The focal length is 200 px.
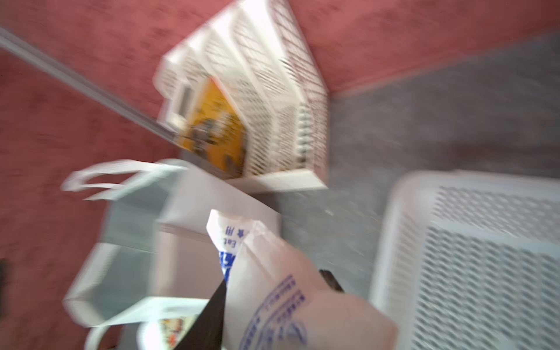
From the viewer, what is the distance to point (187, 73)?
441mm

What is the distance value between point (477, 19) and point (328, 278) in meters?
0.52

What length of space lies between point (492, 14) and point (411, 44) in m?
0.12

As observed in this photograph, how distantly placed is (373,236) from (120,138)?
2.793 feet

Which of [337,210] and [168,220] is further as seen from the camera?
[337,210]

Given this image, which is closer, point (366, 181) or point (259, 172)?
point (366, 181)

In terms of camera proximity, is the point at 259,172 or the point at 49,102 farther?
the point at 49,102

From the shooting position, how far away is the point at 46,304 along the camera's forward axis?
1.763ft

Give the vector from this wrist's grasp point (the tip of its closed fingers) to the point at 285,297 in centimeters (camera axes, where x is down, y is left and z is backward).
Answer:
(-1.4, -0.2, 3.4)

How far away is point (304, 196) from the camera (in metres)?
0.45

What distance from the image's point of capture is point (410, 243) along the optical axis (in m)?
0.30

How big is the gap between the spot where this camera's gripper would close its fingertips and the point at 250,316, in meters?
0.04

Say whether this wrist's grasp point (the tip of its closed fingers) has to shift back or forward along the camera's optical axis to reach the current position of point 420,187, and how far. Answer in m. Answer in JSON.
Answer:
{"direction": "forward", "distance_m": 0.168}

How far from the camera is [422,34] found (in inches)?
14.97

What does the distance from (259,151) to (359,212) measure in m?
0.27

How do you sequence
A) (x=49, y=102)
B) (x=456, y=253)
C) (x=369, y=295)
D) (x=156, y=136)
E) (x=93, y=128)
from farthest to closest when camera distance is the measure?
1. (x=156, y=136)
2. (x=93, y=128)
3. (x=49, y=102)
4. (x=369, y=295)
5. (x=456, y=253)

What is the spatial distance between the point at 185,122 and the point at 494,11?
0.58 meters

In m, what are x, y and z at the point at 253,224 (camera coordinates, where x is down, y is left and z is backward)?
(0.021, 0.010, -0.084)

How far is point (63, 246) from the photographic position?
57.2 cm

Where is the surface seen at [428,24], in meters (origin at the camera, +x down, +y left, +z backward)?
(-0.255, -0.283, -0.364)

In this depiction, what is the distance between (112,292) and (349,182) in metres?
0.49

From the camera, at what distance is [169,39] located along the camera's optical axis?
46.6 centimetres

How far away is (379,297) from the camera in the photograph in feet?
0.77

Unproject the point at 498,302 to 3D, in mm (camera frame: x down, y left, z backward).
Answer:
(154, -278, -245)

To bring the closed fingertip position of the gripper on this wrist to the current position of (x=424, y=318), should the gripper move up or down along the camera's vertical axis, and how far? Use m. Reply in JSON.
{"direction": "down", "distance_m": 0.142}

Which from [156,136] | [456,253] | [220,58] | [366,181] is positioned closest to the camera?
[456,253]

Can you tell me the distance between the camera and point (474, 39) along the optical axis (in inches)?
14.75
